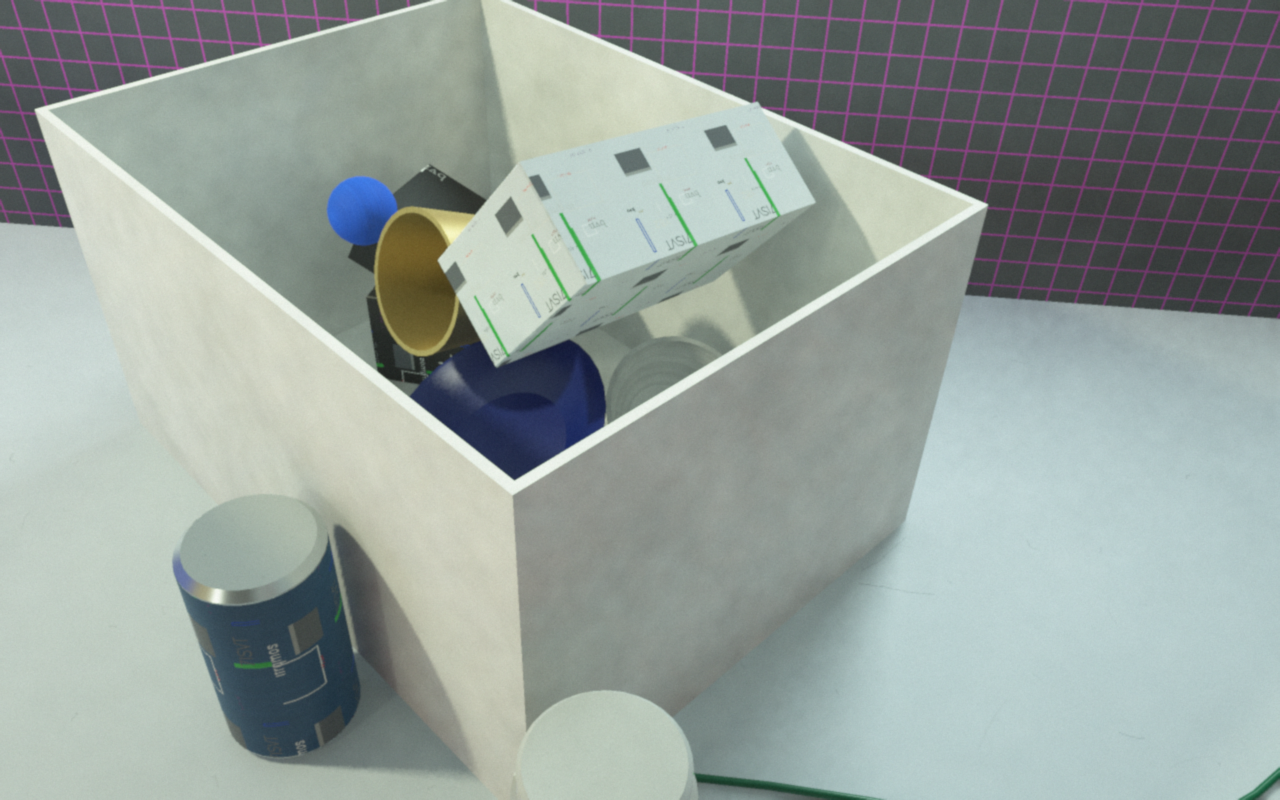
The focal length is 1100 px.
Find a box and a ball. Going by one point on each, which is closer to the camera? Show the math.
Box: at (620, 227), depth ~ 49.6 cm
Ball: at (360, 209), depth ~ 62.2 cm
Compare the depths: 49.6 < 62.2
Answer: box
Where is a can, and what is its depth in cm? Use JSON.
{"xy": [270, 622], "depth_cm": 47.1}
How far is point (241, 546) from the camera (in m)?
0.479
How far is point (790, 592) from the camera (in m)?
0.596
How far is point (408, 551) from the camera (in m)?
0.465
